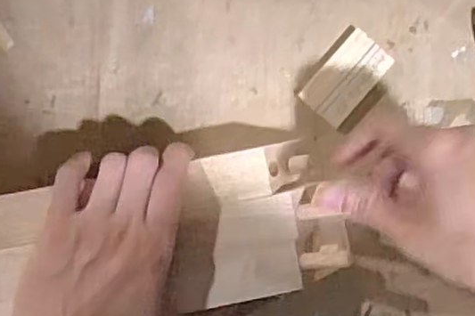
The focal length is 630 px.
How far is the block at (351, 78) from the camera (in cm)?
43.8
